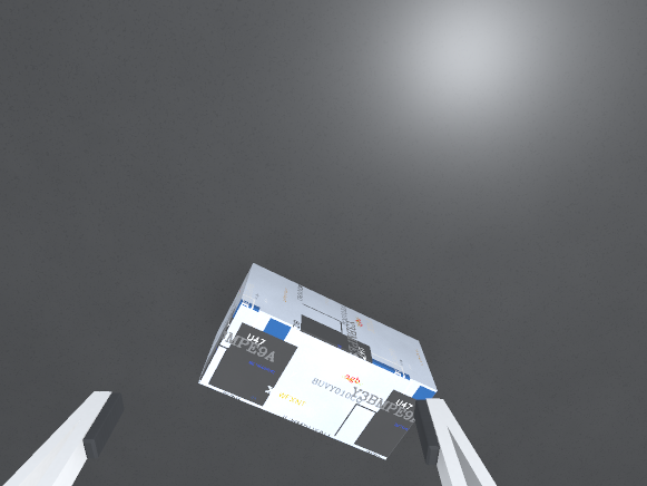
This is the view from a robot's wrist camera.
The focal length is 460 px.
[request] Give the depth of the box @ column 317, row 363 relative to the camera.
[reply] 22.7 centimeters
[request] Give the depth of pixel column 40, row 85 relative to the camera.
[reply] 22.6 centimeters
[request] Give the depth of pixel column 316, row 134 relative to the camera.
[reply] 23.6 centimeters
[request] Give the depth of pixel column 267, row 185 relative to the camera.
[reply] 24.5 centimeters
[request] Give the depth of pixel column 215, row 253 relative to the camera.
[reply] 25.8 centimeters
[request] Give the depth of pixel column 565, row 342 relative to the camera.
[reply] 28.1 centimeters
